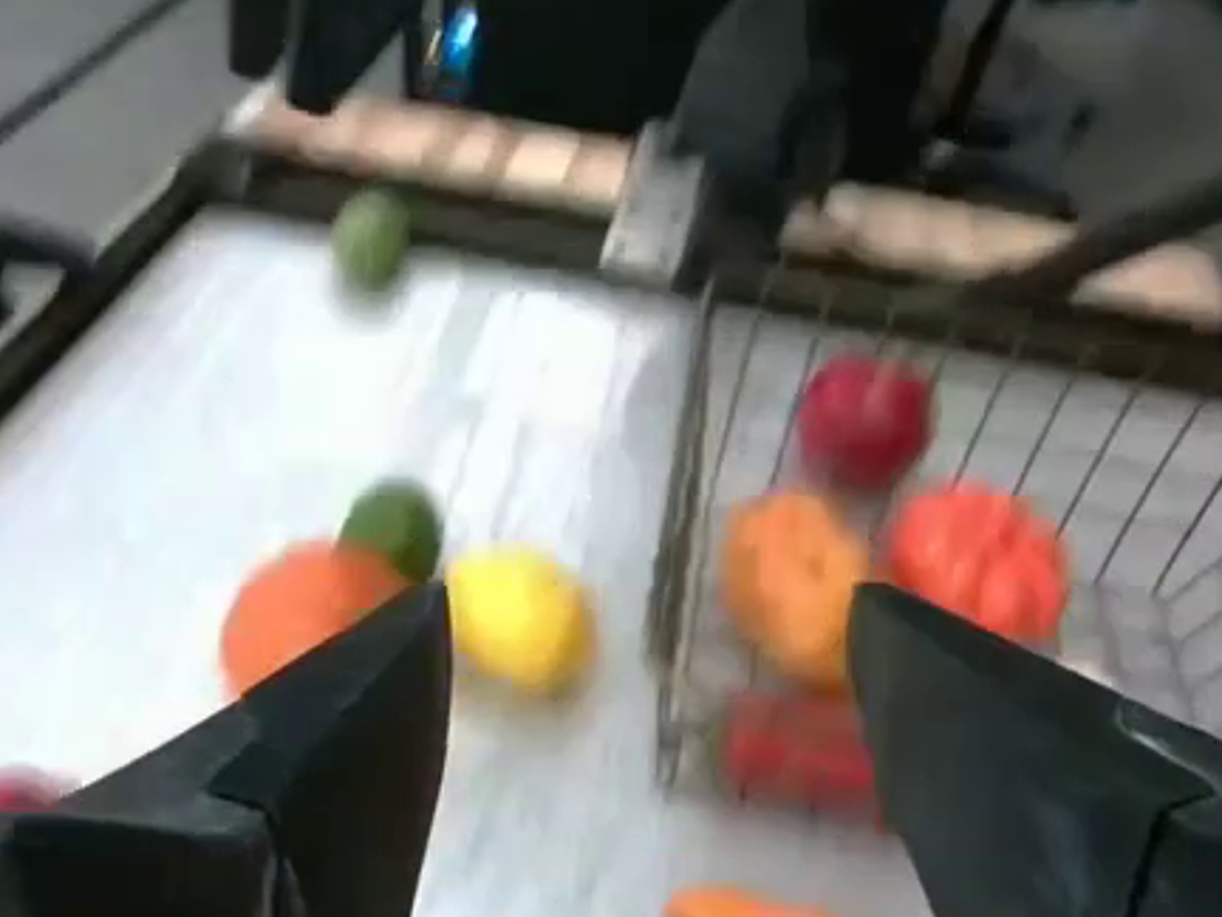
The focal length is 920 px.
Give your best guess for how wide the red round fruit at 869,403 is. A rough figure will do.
approx. 6 cm
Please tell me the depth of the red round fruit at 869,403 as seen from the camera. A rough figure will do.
approx. 45 cm
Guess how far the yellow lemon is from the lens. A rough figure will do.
approx. 37 cm
